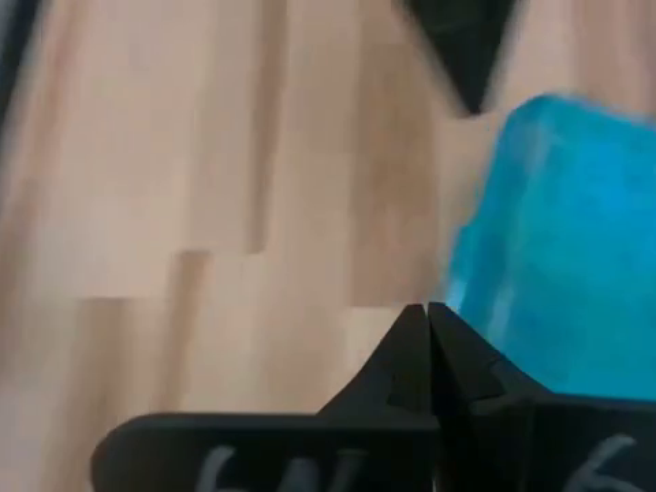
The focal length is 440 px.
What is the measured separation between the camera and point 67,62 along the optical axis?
0.28 meters

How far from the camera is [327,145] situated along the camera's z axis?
24.8 cm

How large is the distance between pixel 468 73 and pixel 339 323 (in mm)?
129

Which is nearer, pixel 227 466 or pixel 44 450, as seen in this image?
pixel 227 466

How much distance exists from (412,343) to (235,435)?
50 mm

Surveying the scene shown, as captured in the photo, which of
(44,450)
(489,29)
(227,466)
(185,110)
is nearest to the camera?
(227,466)

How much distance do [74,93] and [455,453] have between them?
0.29 meters

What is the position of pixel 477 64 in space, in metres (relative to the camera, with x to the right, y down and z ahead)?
(0.059, -0.071, 0.166)

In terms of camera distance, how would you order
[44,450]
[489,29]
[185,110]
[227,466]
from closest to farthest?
[227,466] < [489,29] < [44,450] < [185,110]

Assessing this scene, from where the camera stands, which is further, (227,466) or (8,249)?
(8,249)

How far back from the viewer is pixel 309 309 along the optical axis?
224mm

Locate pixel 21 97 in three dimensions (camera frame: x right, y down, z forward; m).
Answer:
(-0.176, -0.085, 0.271)

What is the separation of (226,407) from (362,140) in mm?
157

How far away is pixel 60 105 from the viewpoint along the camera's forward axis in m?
0.27

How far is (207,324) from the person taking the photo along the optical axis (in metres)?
0.23

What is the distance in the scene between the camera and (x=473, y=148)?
24.0cm

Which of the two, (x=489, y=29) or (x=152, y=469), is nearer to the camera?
(x=152, y=469)

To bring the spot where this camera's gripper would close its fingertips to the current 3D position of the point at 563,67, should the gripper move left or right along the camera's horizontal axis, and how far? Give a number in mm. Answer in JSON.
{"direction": "right", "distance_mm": 119}

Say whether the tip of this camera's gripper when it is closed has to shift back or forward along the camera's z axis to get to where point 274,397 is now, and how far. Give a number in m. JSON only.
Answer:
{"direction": "forward", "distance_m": 0.107}

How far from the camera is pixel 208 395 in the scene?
21.7 centimetres

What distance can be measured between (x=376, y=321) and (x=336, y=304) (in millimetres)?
22

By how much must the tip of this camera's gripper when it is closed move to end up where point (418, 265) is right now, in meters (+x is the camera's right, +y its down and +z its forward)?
(0.026, -0.009, 0.118)

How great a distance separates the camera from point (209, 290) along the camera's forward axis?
0.23 meters

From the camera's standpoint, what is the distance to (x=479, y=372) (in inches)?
2.63

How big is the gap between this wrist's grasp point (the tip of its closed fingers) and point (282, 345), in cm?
12.5

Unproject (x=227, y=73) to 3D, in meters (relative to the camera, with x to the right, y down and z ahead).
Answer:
(-0.058, -0.102, 0.266)

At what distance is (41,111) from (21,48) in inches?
1.83
